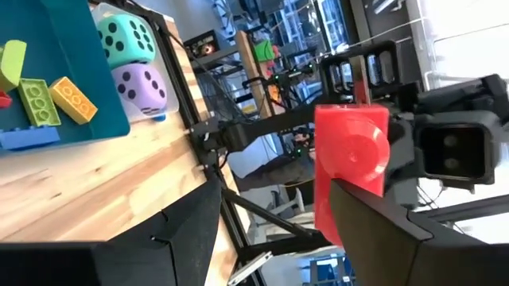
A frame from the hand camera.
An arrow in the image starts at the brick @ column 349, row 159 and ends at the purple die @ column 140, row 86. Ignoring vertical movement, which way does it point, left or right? left
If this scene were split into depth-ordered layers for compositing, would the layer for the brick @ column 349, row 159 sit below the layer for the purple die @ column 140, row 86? no
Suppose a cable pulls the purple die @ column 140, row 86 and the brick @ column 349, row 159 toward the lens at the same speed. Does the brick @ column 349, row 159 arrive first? yes
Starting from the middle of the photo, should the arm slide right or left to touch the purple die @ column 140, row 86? left
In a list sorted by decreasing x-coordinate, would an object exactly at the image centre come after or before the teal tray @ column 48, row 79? before
